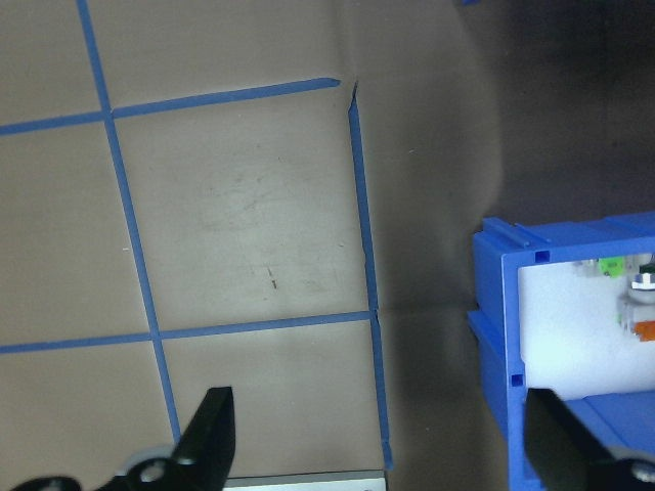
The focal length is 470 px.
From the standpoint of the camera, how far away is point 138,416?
1.734ft

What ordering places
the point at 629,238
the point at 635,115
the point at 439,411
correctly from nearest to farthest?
the point at 629,238, the point at 635,115, the point at 439,411

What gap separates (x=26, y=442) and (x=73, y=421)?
0.068 metres

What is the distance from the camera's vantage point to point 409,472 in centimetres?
52.0

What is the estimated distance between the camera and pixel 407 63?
1.423 ft

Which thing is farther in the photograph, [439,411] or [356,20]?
[439,411]

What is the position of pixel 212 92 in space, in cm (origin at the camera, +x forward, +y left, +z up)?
(45.0, 11.4, 14.6)

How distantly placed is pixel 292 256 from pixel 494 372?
0.221 metres

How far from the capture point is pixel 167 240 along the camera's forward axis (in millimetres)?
484

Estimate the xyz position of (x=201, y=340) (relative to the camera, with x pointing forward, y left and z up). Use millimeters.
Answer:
(505, 139, -100)

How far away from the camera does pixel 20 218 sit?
19.27 inches

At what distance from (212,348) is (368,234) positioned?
20.7cm

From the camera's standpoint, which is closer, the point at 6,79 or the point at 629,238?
the point at 629,238

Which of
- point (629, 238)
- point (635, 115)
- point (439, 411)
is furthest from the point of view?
point (439, 411)

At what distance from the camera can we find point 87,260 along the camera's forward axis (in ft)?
1.622

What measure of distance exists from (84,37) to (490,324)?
46.7 cm

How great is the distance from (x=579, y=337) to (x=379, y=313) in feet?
0.641

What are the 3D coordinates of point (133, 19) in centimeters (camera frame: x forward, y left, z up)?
(44.1, 18.5, 21.1)

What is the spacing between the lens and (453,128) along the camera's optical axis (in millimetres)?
443

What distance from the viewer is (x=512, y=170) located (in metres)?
0.447

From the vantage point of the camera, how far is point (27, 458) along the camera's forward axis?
21.69 inches

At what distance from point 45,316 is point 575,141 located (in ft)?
1.861
